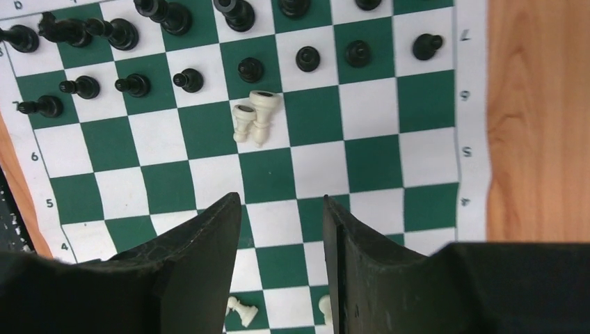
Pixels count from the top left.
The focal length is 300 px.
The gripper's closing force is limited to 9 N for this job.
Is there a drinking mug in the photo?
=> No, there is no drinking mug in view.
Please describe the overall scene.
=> A green and white chessboard lies on a wooden surface, with dark chess pieces arranged along its far side. A few white pieces are also on the board, two of them close together near the dark pieces. Two black gripper fingers extend into view from the lower edge.
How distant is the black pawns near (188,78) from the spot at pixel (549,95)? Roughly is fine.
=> It's about 23 cm.
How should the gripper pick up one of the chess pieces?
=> Grasp it gently, avoiding neighbouring pieces.
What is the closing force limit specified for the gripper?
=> 9 N
